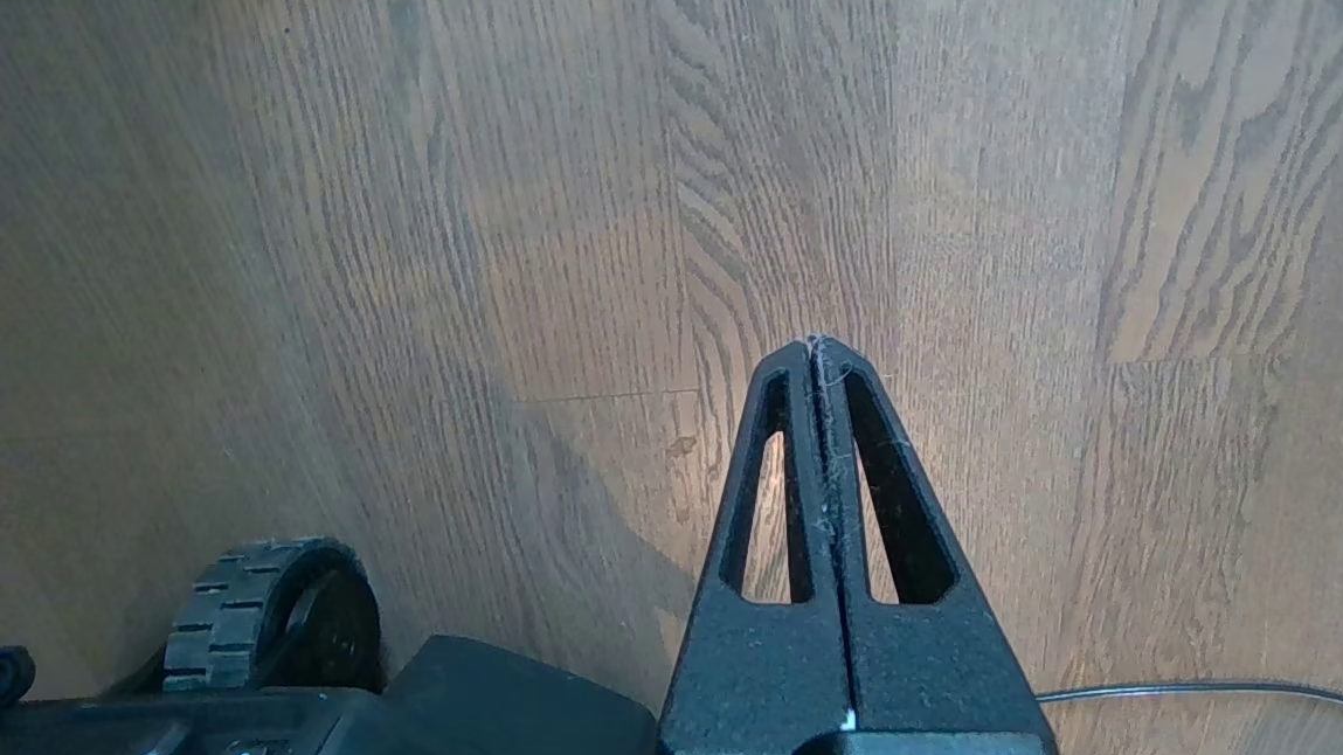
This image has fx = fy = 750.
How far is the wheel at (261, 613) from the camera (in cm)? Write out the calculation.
Real size ≈ 12.0 cm
Endpoints: (177, 614), (376, 613)
Size in the image = √((376 - 177)² + (614 - 613)²) = 199 px
Depth = focal length · real size / size in the image = 750 · 12.0 / 199 = 45.2 cm
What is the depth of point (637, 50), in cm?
40.1
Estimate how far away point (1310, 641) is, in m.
0.549
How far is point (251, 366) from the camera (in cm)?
48.1
